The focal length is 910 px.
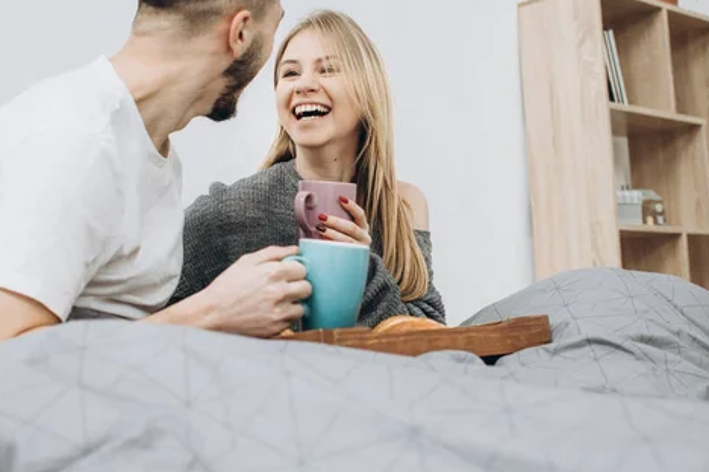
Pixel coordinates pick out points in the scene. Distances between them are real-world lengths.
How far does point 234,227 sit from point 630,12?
6.70 ft

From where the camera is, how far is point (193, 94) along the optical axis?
1.25 metres

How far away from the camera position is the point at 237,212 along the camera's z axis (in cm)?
174

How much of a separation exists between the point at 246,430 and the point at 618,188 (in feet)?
9.47

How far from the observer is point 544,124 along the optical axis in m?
2.99

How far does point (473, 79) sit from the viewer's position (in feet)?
9.58

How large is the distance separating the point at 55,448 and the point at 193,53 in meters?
0.76

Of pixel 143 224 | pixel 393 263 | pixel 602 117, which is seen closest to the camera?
pixel 143 224

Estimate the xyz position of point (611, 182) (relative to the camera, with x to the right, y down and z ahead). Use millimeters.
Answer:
(803, -168, 2827)

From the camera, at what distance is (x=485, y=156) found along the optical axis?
116 inches

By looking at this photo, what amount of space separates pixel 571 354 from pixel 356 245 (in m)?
0.28

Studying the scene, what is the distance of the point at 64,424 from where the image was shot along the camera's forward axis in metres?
0.60

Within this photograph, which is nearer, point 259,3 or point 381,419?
point 381,419

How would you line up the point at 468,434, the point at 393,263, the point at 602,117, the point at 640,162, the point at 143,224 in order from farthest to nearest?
the point at 640,162 > the point at 602,117 > the point at 393,263 > the point at 143,224 > the point at 468,434

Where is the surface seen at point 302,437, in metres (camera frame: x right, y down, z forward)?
(-0.03, 0.13, 0.58)

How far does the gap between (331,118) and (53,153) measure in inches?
36.8

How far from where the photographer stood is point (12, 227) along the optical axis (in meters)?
0.89

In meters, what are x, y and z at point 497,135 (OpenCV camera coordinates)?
(0.47, -0.33, 2.99)

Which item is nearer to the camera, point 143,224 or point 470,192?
point 143,224

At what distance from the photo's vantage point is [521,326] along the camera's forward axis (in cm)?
108

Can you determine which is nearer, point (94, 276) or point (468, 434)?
point (468, 434)

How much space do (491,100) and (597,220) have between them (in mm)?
522

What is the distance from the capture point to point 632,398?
0.62 m
